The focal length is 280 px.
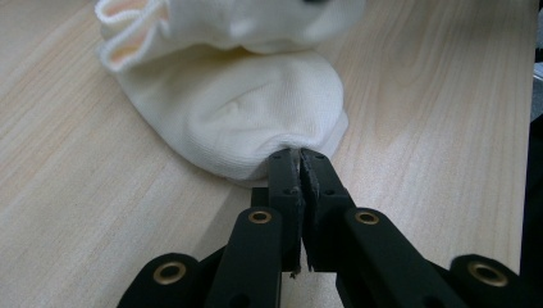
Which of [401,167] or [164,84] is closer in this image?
[164,84]

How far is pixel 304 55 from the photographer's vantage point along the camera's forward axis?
10.7 cm

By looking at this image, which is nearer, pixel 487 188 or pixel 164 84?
pixel 164 84

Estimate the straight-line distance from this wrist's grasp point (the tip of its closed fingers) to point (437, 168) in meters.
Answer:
0.07

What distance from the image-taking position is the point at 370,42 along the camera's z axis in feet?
0.50

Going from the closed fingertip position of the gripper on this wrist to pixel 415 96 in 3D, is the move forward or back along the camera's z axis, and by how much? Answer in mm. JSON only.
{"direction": "forward", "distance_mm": 29}

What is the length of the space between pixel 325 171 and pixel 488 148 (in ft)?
0.35

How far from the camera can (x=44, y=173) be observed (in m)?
0.10

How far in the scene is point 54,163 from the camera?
106 mm

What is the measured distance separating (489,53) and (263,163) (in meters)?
0.16

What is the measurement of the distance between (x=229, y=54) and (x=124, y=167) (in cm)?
6.0

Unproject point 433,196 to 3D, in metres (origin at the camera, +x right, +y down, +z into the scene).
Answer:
(0.072, 0.019, 0.121)

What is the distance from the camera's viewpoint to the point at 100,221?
0.10 m

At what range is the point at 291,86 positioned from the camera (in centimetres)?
10.0

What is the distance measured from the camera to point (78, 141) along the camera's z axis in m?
0.11

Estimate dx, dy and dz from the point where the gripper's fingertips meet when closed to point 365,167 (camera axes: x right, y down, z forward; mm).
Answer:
(31, 0, 10)

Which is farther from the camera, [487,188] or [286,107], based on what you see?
[487,188]

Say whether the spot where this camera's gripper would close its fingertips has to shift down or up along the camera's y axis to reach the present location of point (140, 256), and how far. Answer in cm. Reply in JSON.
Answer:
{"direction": "down", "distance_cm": 3.0}

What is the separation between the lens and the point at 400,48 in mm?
154

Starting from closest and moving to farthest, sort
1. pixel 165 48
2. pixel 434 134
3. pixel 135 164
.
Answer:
pixel 165 48
pixel 135 164
pixel 434 134

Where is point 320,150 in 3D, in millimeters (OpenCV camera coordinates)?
(19, -1, 106)

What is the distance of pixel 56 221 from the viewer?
9.8cm

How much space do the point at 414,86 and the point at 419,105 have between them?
0.01 m

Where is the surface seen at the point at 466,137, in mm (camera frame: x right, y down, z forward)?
(97, -8, 135)

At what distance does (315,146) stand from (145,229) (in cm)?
6.9

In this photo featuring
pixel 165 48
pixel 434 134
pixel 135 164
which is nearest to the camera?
pixel 165 48
